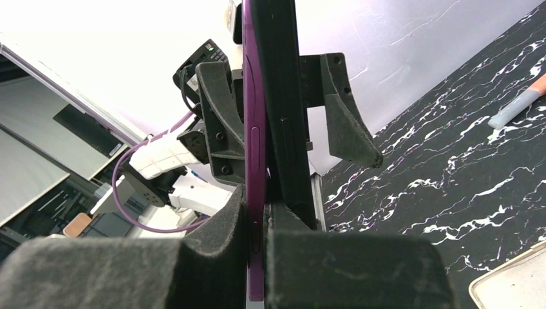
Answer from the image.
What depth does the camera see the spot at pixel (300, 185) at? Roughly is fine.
Along the camera's viewing axis, the spot at pixel (300, 185) is 4 inches out.
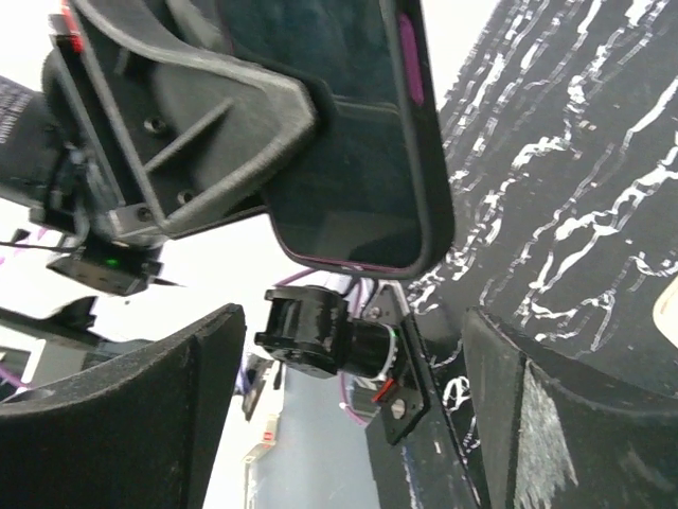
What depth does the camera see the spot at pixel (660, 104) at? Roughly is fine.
Along the camera's viewing axis, the spot at pixel (660, 104) is 12 inches out.
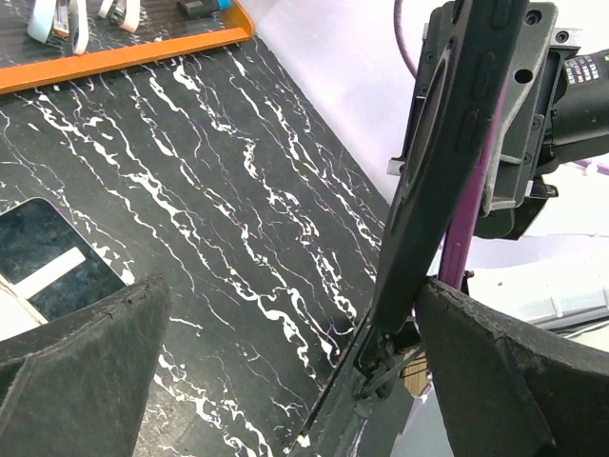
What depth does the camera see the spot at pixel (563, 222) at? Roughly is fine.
Along the camera's viewing axis, the spot at pixel (563, 222) is 14 inches out.
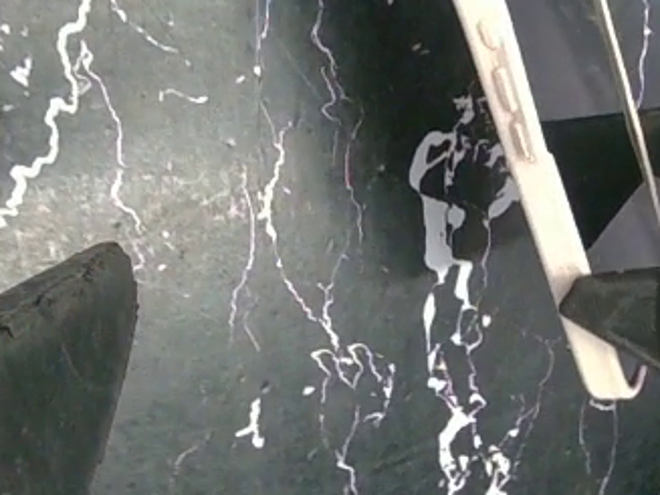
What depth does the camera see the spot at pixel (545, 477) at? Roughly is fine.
Along the camera's viewing axis, the spot at pixel (545, 477) is 14 inches out.
